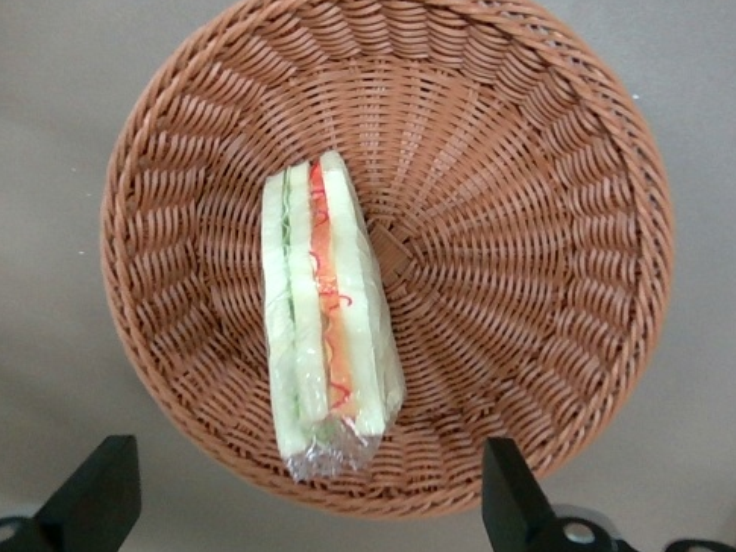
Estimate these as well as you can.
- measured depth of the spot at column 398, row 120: 31.8 centimetres
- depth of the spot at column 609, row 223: 30.2 centimetres
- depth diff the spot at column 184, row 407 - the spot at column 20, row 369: -6.4 centimetres
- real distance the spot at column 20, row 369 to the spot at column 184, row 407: 14.8 centimetres
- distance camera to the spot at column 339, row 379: 25.5 centimetres
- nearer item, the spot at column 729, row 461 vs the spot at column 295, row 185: the spot at column 295, row 185
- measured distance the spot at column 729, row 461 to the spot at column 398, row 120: 29.6 centimetres
